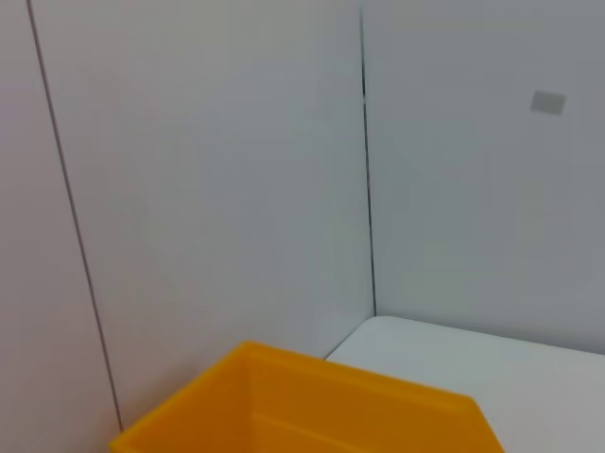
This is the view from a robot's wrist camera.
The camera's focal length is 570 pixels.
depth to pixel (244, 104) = 0.497 m
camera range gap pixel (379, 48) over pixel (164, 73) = 0.232 m
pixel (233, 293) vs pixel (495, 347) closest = pixel (233, 293)
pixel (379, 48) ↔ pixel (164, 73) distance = 0.313 m
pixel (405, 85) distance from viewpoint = 0.649 m
